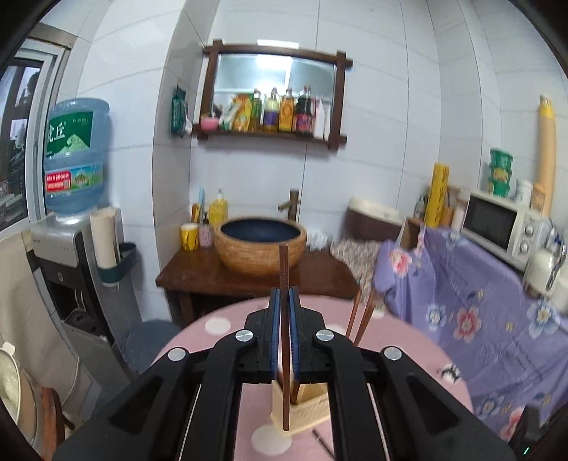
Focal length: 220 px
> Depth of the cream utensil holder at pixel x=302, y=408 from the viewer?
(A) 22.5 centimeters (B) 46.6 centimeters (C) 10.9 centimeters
(A) 22.5 centimeters
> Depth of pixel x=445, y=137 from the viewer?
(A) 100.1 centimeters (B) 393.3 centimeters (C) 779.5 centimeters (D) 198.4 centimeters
(A) 100.1 centimeters
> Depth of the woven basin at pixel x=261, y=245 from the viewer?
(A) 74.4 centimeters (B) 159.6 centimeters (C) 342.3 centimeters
(A) 74.4 centimeters
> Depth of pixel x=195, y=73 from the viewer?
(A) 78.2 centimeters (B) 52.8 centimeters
(A) 78.2 centimeters
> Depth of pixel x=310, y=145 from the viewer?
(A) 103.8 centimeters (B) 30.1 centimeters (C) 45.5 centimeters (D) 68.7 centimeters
(A) 103.8 centimeters
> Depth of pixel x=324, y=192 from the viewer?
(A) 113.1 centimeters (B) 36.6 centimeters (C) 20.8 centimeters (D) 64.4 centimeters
(A) 113.1 centimeters
